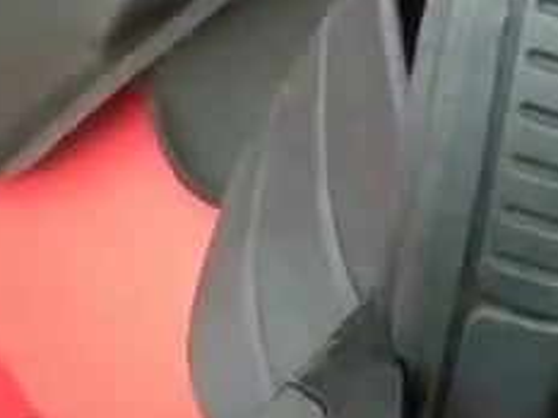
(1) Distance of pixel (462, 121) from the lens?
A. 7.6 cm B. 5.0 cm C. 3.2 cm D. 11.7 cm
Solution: A
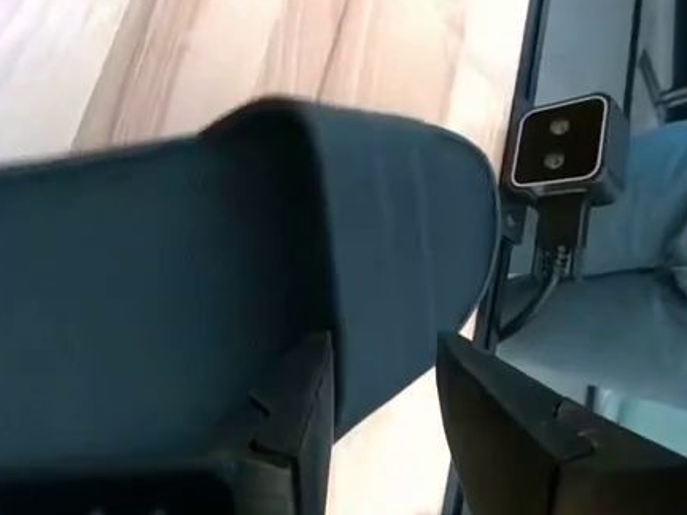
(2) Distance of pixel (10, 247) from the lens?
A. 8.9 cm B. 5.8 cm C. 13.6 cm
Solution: C
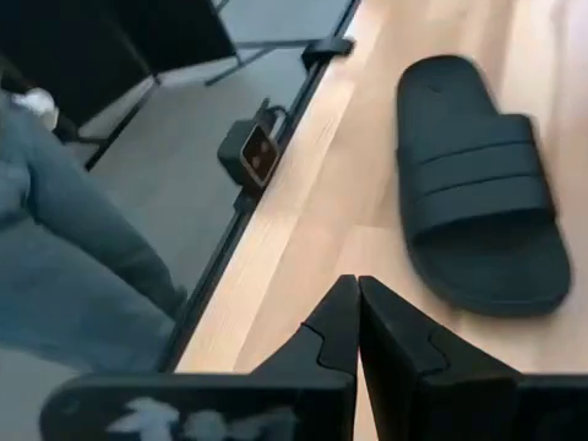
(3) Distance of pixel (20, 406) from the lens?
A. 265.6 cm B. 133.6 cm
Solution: B
